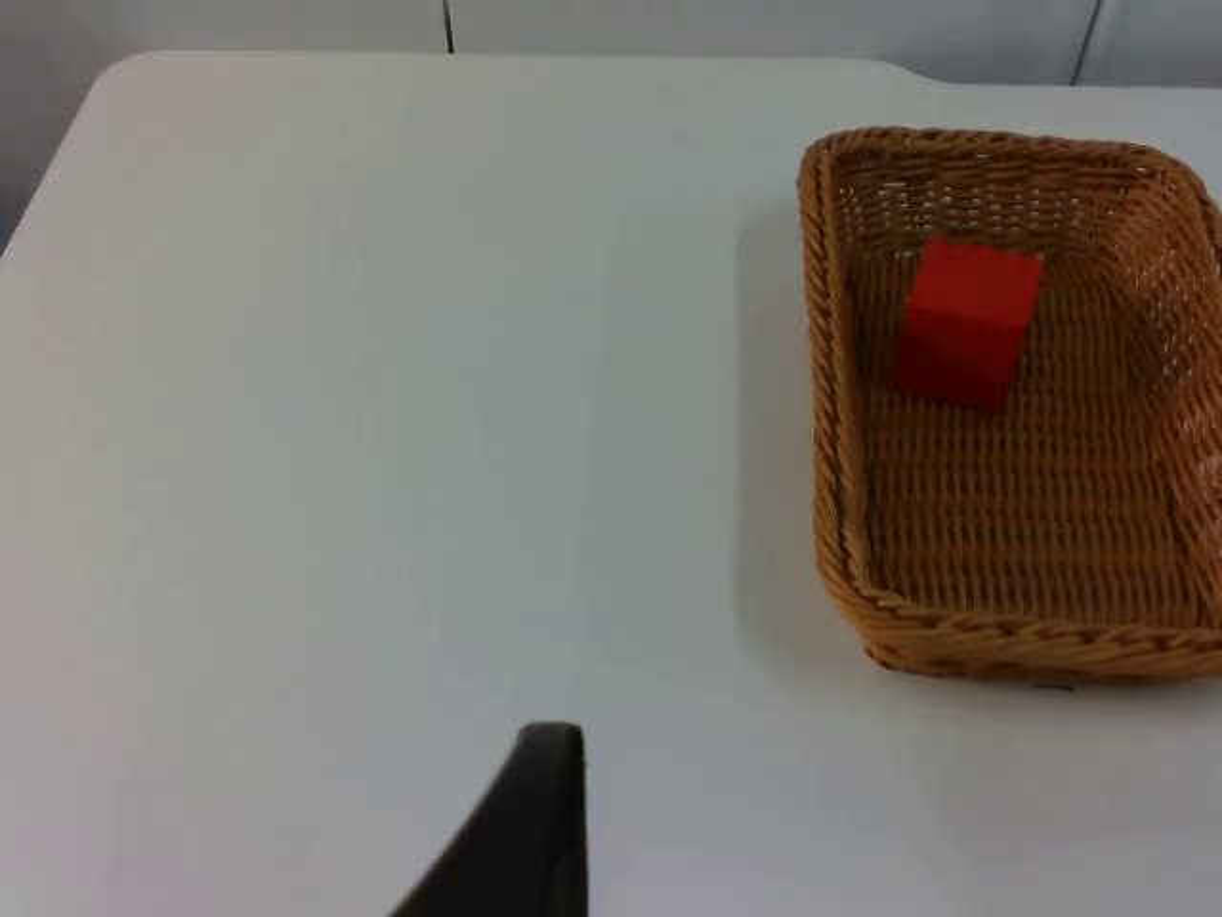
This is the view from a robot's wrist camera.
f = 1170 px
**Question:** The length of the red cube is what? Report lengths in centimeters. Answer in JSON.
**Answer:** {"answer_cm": 6.8}

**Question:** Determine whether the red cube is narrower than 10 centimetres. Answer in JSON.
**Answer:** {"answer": true}

